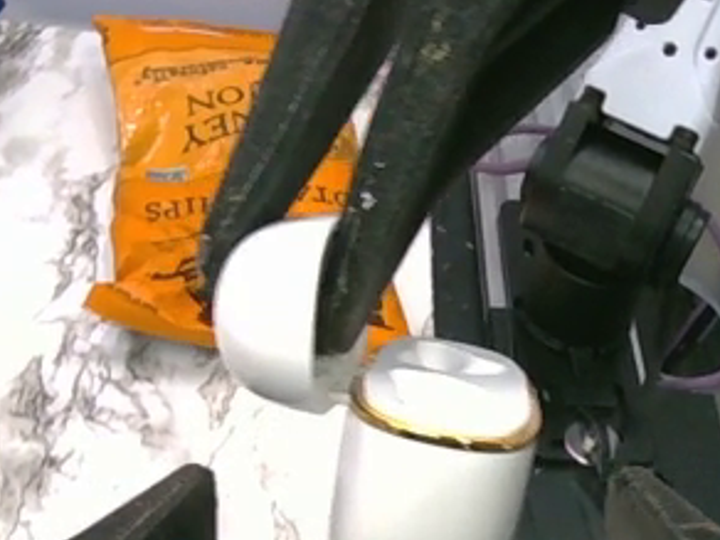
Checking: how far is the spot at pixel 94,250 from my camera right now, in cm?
That's 56.8 cm.
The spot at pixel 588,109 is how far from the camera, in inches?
Somewhere near 17.6 in.
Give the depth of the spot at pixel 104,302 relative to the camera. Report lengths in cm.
Close to 49.1 cm.
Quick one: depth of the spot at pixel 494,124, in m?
Around 0.142 m.
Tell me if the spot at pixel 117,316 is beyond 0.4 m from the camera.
yep
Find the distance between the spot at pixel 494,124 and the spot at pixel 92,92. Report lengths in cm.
Around 56.9 cm, point to point.
